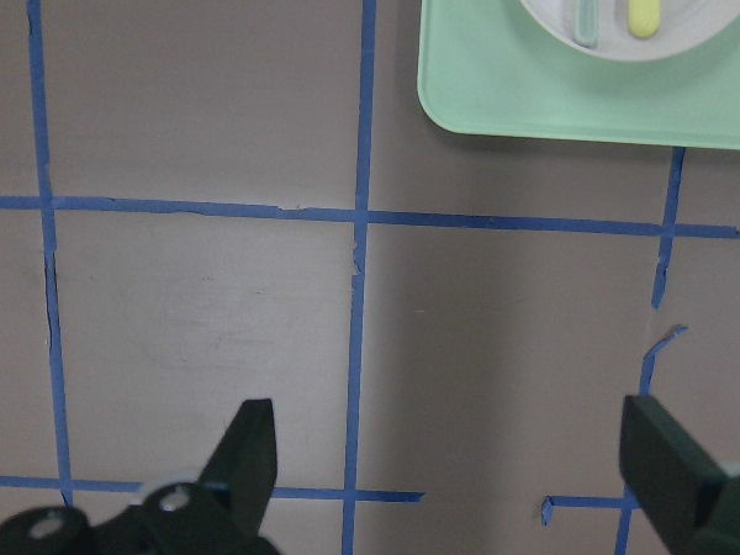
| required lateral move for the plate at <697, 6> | right |
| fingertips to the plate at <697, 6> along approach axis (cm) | 30.0 |
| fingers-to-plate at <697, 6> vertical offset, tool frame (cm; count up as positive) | 17.3 |
